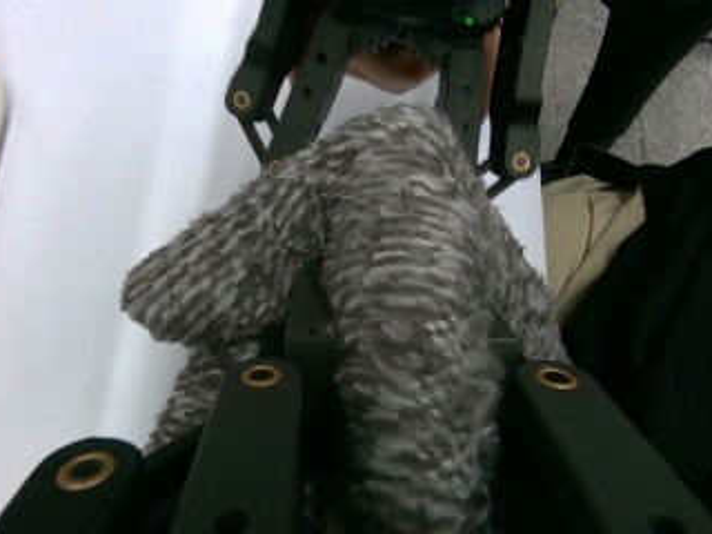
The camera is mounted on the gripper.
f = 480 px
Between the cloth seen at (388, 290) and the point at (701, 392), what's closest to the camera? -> the cloth seen at (388, 290)
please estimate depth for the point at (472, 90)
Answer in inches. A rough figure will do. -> roughly 5 in
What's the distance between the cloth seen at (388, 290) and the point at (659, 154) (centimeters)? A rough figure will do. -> roughly 129 cm
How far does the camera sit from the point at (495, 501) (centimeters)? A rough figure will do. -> roughly 7 cm
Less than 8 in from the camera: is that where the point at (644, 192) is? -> no
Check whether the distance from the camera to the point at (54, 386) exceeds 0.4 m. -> no
